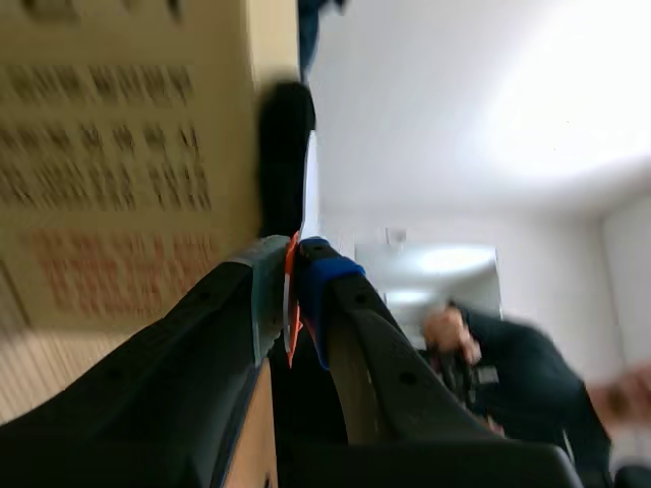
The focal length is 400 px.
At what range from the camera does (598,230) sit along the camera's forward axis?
2.35m

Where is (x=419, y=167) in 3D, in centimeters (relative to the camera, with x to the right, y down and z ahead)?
(41.9, -35.6, 190.2)

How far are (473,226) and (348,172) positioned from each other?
0.93 meters

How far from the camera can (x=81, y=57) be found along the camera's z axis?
108 millimetres

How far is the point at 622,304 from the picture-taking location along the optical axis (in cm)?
217.4

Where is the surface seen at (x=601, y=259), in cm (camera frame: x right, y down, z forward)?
(158.2, 10.6, 230.6)

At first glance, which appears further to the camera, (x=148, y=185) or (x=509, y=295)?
(x=509, y=295)

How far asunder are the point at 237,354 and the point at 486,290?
2589 millimetres

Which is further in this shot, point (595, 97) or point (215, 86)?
point (595, 97)

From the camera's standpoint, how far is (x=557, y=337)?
223.1cm

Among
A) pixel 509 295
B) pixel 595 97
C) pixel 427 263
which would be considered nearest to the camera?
pixel 595 97

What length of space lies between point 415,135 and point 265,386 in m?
1.31

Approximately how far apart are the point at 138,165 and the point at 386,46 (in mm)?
1239

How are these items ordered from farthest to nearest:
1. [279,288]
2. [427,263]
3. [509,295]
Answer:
[427,263], [509,295], [279,288]

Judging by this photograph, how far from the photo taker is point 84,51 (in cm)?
10.7

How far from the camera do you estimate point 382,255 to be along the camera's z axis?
8.370 ft

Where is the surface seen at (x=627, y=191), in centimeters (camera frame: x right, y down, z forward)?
(150.2, -25.5, 199.7)

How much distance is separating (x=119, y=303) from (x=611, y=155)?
6.682ft

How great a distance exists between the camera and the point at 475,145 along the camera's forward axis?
5.561ft

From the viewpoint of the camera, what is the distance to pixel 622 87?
4.245ft

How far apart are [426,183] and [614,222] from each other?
1140 mm

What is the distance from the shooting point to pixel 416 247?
2443 millimetres

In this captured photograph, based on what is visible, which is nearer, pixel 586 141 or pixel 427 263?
pixel 586 141
